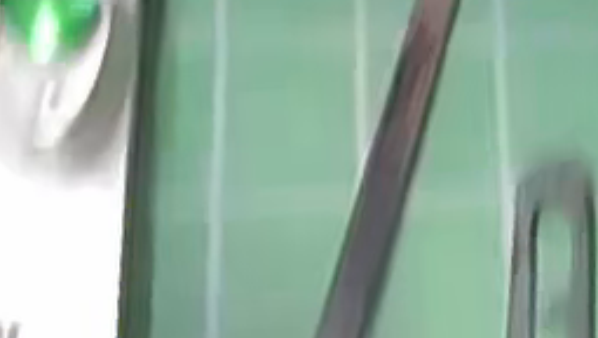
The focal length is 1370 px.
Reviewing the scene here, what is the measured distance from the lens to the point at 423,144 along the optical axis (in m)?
0.363

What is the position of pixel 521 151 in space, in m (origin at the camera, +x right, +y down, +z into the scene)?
(0.059, -0.005, 0.364)

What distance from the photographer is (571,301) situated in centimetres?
34.6

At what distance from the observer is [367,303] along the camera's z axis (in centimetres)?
34.5

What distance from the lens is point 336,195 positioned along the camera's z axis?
370 mm

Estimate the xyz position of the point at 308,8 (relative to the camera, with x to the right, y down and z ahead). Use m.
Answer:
(0.003, -0.045, 0.388)

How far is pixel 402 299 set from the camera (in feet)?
1.146

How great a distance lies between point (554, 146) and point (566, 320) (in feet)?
0.162

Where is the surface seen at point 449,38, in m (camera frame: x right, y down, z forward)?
(0.041, -0.036, 0.377)

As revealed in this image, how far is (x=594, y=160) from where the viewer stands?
14.34 inches

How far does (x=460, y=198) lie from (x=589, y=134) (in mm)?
41

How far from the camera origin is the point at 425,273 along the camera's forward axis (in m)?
0.351

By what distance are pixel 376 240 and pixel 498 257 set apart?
3.2cm

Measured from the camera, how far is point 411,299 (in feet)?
1.148

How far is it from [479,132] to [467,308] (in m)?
0.048

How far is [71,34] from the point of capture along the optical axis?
1.092ft

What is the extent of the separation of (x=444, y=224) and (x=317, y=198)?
3.6cm
